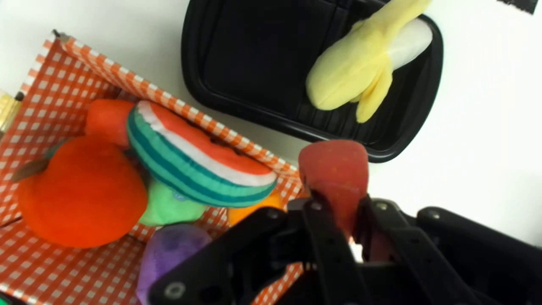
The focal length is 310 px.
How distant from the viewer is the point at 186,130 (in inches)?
9.17

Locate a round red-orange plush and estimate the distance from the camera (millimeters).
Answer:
(87,192), 199 millimeters

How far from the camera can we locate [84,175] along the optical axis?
0.200m

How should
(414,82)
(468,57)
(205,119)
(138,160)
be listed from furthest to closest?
(468,57)
(414,82)
(138,160)
(205,119)

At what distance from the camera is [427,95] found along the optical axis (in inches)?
12.51

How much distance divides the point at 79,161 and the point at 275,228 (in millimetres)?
157

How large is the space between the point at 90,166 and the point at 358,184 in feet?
0.559

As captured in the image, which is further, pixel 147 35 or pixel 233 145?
pixel 147 35

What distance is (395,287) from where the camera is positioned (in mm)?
87

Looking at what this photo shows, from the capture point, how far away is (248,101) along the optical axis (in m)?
0.320

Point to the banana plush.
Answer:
[351,70]

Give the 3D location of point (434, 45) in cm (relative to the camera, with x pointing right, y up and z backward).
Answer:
(16.2, 10.8, -31.0)

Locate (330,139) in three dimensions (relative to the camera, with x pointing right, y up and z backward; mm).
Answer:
(59, 15, -313)

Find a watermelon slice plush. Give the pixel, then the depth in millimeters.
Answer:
(199, 161), 227 millimeters

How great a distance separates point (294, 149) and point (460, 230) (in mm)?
237

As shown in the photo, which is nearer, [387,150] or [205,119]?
[205,119]

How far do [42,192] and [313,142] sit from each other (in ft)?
0.732

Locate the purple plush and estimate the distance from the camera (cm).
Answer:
[173, 250], 24.8 cm

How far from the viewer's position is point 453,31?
0.343 m

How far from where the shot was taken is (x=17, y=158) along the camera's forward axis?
228mm

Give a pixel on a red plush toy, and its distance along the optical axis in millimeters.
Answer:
(338, 169), 146 millimeters

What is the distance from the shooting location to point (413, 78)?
32.5 centimetres

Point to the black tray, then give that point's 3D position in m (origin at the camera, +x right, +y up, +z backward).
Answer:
(267,59), at (-0.005, 0.096, -0.317)
